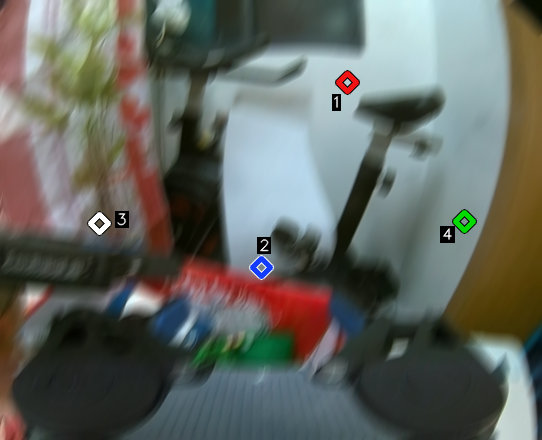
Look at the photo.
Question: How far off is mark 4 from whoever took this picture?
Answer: around 0.455 m

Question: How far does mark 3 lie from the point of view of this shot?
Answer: around 0.585 m

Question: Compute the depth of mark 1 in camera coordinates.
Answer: around 0.763 m

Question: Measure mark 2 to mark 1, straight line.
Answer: around 0.727 m

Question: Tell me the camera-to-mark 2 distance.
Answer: around 0.751 m

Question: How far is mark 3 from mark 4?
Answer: around 0.930 m

